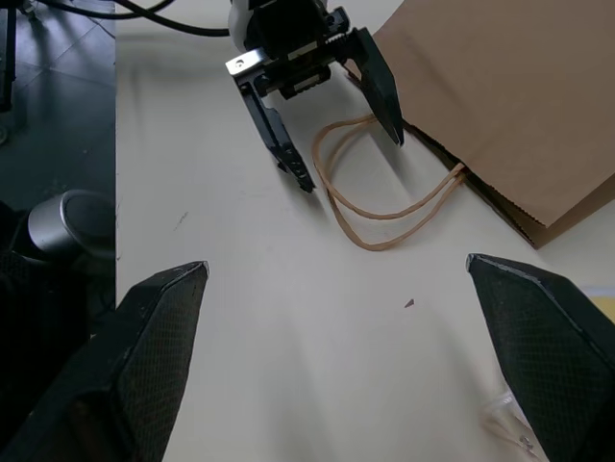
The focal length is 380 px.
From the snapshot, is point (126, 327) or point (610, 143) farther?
point (610, 143)

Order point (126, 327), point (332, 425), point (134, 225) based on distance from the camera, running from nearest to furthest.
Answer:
1. point (126, 327)
2. point (332, 425)
3. point (134, 225)

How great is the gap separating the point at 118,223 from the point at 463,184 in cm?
22.4

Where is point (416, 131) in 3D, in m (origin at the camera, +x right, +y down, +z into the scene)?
(0.080, -0.070, 0.264)

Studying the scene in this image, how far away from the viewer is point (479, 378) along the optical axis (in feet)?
0.59

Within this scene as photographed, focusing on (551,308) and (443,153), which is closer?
(551,308)

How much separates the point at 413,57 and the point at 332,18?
0.08 meters

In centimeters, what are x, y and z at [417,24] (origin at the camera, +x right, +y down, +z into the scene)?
(8.6, -15.4, 28.0)

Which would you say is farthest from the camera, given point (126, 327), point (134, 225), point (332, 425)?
point (134, 225)

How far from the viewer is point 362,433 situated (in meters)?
0.17

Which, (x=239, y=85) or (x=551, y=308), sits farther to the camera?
(x=239, y=85)

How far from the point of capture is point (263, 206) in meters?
0.24

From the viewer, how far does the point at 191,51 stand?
0.31 meters

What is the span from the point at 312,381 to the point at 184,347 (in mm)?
117

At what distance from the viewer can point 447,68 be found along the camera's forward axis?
0.26m

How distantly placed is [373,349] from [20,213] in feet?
1.34

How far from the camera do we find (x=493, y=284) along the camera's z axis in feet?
0.30

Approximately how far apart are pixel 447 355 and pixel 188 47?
30.2 cm

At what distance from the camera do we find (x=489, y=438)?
0.17 m

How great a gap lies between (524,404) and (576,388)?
18mm

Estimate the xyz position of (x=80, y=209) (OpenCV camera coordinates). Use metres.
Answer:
(-0.233, -0.023, 0.394)

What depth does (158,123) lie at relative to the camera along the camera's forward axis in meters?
0.28

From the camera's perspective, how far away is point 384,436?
17.0 cm
